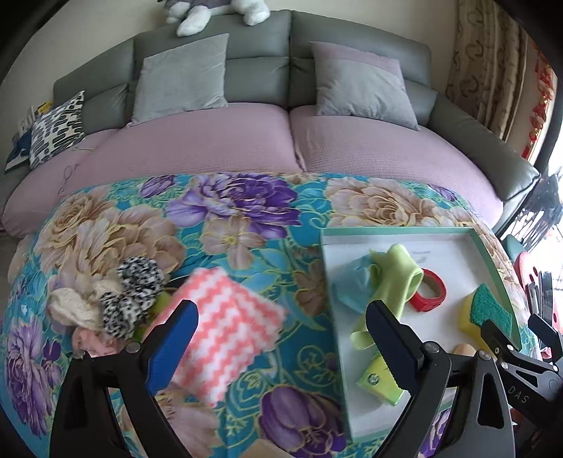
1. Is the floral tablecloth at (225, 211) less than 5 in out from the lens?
Nope.
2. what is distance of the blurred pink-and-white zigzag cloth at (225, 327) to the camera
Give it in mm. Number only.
178
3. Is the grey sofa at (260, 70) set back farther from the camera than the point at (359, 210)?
Yep.
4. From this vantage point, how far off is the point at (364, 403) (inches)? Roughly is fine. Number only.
6
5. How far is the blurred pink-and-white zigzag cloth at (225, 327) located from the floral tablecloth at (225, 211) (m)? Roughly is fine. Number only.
0.18
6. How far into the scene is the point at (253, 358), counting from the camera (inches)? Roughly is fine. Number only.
7
